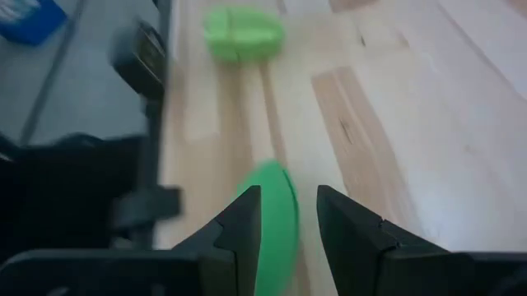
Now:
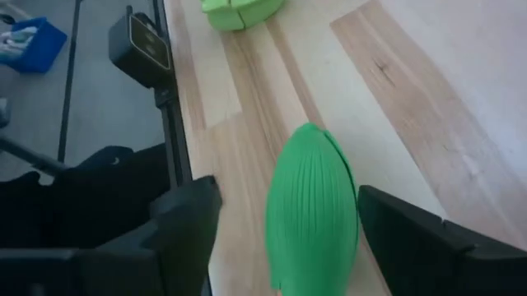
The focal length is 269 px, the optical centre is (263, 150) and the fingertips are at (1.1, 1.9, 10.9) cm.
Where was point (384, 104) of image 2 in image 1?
[339, 156]
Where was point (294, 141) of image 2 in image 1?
[257, 171]
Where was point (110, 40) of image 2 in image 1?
[115, 45]
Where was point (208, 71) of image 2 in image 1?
[196, 93]
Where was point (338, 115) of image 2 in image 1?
[299, 157]
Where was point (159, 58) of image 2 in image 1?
[155, 71]
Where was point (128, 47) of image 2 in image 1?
[130, 56]
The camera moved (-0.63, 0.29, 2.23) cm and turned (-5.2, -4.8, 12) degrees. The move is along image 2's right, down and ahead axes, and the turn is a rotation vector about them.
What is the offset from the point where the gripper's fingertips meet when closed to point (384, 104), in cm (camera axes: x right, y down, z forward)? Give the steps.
In image 1: (339, 156)
Lens distortion: small
With the camera's turn undone = (339, 156) rotated by (5.2, 4.8, -12) degrees = (361, 113)
Parallax in x = 361 - 384 = -23 px
Pixels from centre = 361 - 263 = 98 px
Depth = (focal length * move right - pixels from centre * move ahead) / parallax = (269 * (-0.63) - 98 * 2.23) / (-23) = (-169.47 - 218.54) / (-23) = -388.01 / (-23) = 16.9 cm
Right of the camera = (x - centre x) * depth / focal length = (384 - 263) * 16.9 / 269 = 7.6 cm
Down from the camera = (y - centre y) * depth / focal length = (104 - 150) * 16.9 / 269 = -2.9 cm
From the fingertips = (right, down, depth) - fingertips = (7.6, -2.9, 16.9) - (1.1, 1.9, 10.9) = (6.5, -4.8, 6.0) cm
Between the fingers? no
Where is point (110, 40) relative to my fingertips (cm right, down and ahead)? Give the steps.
In image 1: (115, 45)
Lens distortion: small, but there's too little parallax to triangulate reliably
Depth ≈ 22.1 cm
Right of the camera ≈ -12.7 cm
Down from the camera ≈ -9.2 cm
From the fingertips = (right, down, depth) - fingertips = (-12.7, -9.2, 22.1) - (1.1, 1.9, 10.9) = (-13.8, -11.1, 11.2) cm
Between the fingers? no
